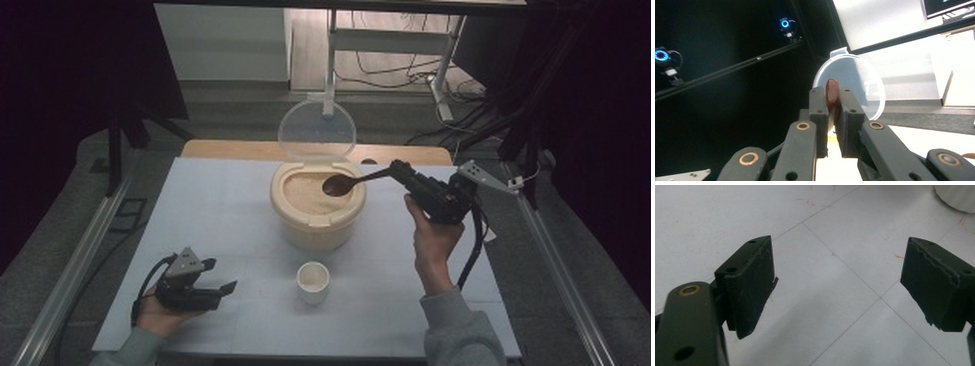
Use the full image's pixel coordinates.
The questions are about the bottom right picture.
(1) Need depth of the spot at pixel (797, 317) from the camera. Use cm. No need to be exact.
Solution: ~14 cm
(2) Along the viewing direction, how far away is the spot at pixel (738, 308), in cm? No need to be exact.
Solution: ~8 cm
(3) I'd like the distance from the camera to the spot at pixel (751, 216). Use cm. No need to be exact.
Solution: ~18 cm
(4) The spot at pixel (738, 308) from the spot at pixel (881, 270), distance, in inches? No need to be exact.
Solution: ~5 in
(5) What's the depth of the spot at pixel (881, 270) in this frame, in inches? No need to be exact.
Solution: ~6 in
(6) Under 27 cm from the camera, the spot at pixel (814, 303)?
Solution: yes
